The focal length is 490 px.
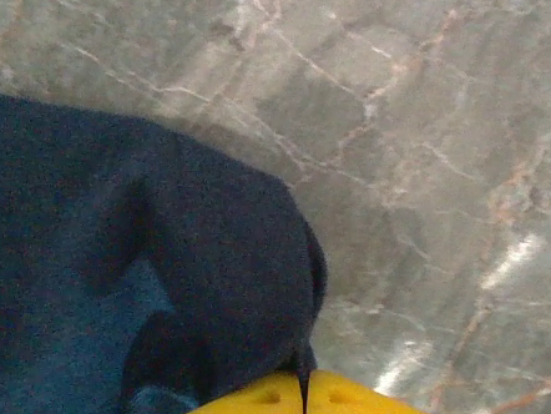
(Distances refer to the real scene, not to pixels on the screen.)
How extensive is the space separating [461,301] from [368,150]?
0.045m

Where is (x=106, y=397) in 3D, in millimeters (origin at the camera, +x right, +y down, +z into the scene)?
(-39, 44, 113)

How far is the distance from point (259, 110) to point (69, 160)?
4.4cm

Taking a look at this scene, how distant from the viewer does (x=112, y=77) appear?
0.393 feet

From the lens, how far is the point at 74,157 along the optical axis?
108 mm

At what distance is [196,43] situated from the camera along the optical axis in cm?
11.7

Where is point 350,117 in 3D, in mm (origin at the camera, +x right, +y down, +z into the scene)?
(18, -21, 116)

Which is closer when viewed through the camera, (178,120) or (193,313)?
(193,313)

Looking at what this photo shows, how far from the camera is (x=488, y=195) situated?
11.6 cm

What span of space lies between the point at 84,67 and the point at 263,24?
0.044 meters

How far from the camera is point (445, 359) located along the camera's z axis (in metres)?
0.123

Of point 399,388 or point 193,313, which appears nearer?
point 193,313

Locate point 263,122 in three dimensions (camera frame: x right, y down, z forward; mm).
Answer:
(-3, -20, 118)

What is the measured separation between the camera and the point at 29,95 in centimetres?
12.3

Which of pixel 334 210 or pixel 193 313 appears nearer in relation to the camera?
pixel 193 313

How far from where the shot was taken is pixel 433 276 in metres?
0.120

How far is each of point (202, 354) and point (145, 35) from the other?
0.244ft

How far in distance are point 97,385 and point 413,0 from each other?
0.114 meters

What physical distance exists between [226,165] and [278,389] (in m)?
0.050

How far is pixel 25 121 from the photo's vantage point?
11.2 cm

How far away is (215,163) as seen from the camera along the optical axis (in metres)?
0.108
